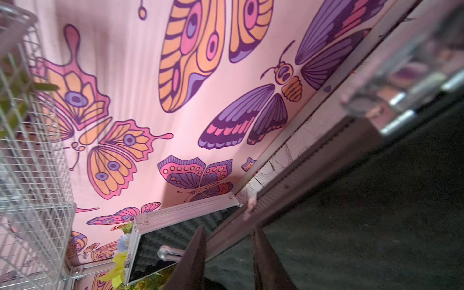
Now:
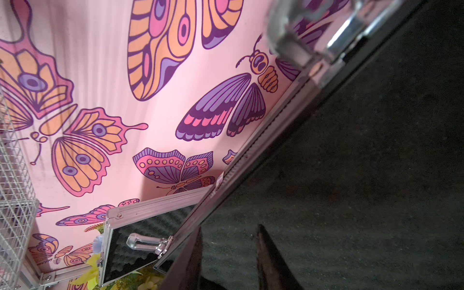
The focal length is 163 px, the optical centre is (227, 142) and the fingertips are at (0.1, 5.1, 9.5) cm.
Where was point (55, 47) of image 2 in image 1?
[97, 68]
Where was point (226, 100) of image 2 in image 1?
[248, 110]
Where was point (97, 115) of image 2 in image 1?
[129, 127]
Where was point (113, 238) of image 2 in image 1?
[140, 242]
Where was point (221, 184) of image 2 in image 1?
[256, 208]
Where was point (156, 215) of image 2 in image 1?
[179, 222]
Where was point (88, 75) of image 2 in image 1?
[123, 91]
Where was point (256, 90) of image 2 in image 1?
[279, 100]
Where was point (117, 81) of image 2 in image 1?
[148, 96]
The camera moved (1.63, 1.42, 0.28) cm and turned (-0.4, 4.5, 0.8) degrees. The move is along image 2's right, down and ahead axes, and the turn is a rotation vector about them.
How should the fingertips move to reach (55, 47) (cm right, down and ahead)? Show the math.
Same point in image 1: (97, 68)
Lens distortion: small
Without the rotation = (97, 68) rotated by (0.4, -4.5, -0.8) degrees = (73, 63)
Shift in x = 73 - 55 = 18 px
Pixels from centre = 73 - 227 = -154 px
Depth = (focal length * move right - pixels from centre * move ahead) / shift = (163 * 1.63 - (-154) * 0.28) / 18 = (265.69 - (-43.12)) / 18 = 308.81 / 18 = 17.2 cm
Right of the camera ≈ -18.3 cm
Down from the camera ≈ -9.3 cm
Offset = (right, down, depth) - fingertips = (-18.3, -9.3, 17.2) - (0.1, 5.1, 9.5) = (-18.4, -14.4, 7.7) cm
Would closing now pinch that exact spot? no
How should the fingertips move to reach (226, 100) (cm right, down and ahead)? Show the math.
Same point in image 1: (248, 110)
Lens distortion: small
Without the rotation = (248, 110) rotated by (0.4, -4.5, -0.8) degrees = (235, 109)
Shift in x = 235 - 226 = 9 px, too small to triangulate
Depth ≈ 28.5 cm
Right of the camera ≈ -0.3 cm
Down from the camera ≈ -6.8 cm
Offset = (right, down, depth) - fingertips = (-0.3, -6.8, 28.5) - (0.1, 5.1, 9.5) = (-0.4, -11.9, 19.0) cm
Would closing now pinch that exact spot? no
